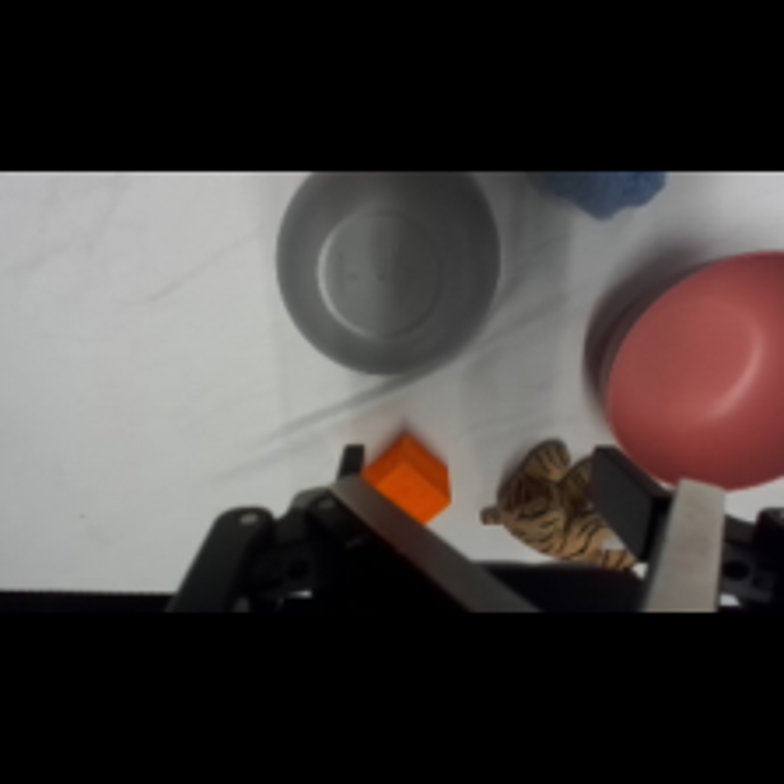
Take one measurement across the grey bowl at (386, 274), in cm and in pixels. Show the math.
True span ~ 16.7 cm
Edge pixels: (281, 273), (498, 273)
Span in pixels = 498 - 281 = 217 px
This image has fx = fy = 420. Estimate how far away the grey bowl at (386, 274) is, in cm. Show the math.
Distance from the camera = focal length * true span / span in pixels = 420 * 16.7 / 217 = 32.3 cm
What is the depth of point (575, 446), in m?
0.386
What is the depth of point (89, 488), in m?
0.430
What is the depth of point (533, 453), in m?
0.386
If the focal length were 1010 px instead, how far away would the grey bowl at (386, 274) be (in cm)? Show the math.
Distance from the camera = focal length * true span / span in pixels = 1010 * 16.7 / 217 = 77.7 cm
